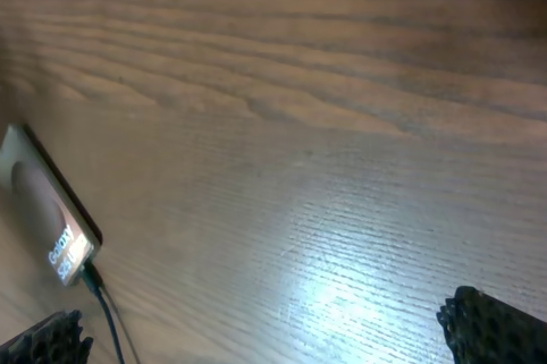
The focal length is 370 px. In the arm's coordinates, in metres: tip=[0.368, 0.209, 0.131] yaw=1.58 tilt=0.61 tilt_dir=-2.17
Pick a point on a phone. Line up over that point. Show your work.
Phone: at (34, 184)
Spot straight below the gripper: (368, 239)
Error right in the picture ≈ -0.318 m
Error up in the picture ≈ 0.021 m
Picture right, in the arm's axes = (cos(yaw), sin(yaw)) = (cos(1.58), sin(1.58)) = (-0.009, 1.000)
Picture up, in the arm's axes = (-sin(yaw), cos(yaw)) = (-1.000, -0.009)
Move = error right · picture right + error up · picture up = -0.318 · (-0.009, 1.000) + 0.021 · (-1.000, -0.009) = (-0.018, -0.318) m
Goal = tip + move = (0.368, 0.209) + (-0.018, -0.318) = (0.350, -0.109) m
Length of the move = √((-0.018)² + (-0.318)²) = 0.319 m
Already lined up (within 0.02 m)? 0.319 ≥ 0.02, so no
